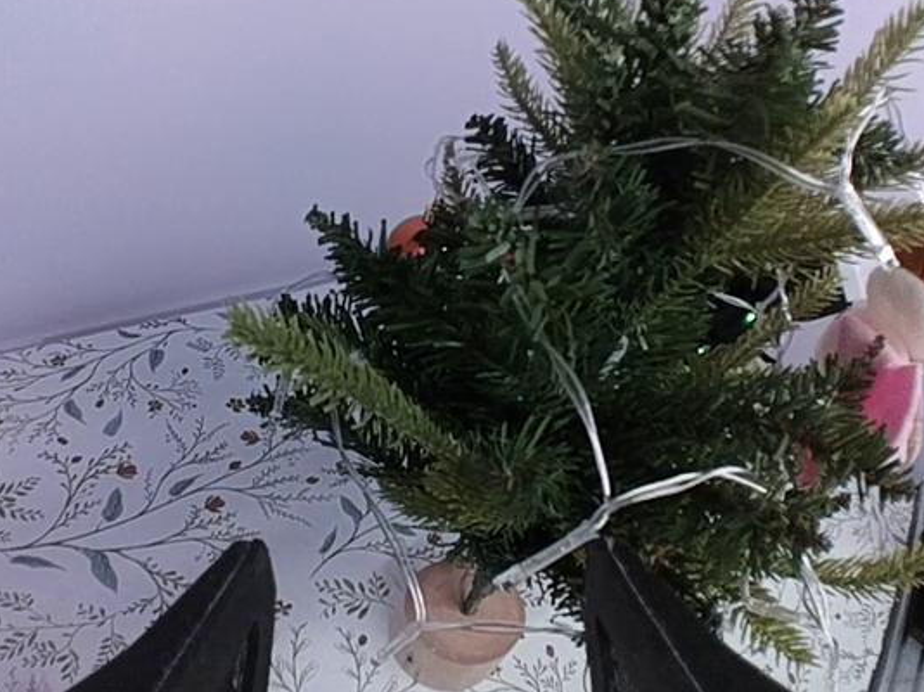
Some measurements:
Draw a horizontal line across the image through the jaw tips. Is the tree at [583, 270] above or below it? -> Above
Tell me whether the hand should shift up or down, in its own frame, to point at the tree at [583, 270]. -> Up
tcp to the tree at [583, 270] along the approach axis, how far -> 7.0 centimeters
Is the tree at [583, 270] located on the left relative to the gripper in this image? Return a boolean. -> False
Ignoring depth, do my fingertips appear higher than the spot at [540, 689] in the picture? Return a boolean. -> True
